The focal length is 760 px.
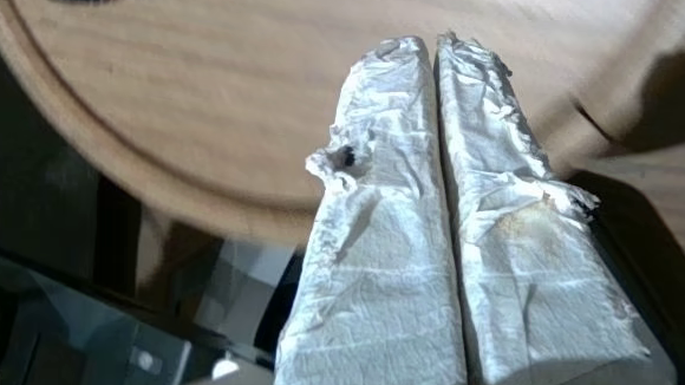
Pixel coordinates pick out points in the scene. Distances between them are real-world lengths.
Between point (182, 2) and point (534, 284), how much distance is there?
0.29 m

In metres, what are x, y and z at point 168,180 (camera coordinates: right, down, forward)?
(-0.083, -0.007, 0.364)

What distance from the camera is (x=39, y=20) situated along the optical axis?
0.38 meters

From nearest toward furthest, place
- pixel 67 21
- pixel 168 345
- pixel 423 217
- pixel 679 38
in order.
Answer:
pixel 423 217, pixel 679 38, pixel 67 21, pixel 168 345

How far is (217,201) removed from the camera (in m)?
0.35

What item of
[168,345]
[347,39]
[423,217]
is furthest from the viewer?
[168,345]

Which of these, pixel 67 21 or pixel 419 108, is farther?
pixel 67 21

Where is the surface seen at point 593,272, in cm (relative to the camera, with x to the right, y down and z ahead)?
(2.7, 0.9, 8.3)

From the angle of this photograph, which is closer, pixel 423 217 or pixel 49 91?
pixel 423 217

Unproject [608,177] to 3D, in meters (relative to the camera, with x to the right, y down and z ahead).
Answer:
(0.314, -0.019, 0.882)

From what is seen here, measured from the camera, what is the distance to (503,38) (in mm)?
281

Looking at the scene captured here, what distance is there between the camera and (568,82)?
0.27 m

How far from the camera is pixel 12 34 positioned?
1.280ft

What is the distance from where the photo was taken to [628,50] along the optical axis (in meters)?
0.26

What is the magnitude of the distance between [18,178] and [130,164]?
0.60m

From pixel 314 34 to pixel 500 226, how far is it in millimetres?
236

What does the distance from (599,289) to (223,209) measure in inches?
11.15

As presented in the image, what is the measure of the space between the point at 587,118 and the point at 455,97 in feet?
0.60

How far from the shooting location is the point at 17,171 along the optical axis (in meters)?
0.89

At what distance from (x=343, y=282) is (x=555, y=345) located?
2.3 cm

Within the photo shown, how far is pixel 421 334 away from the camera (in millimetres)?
77

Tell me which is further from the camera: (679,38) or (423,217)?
(679,38)

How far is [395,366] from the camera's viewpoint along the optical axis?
0.07m
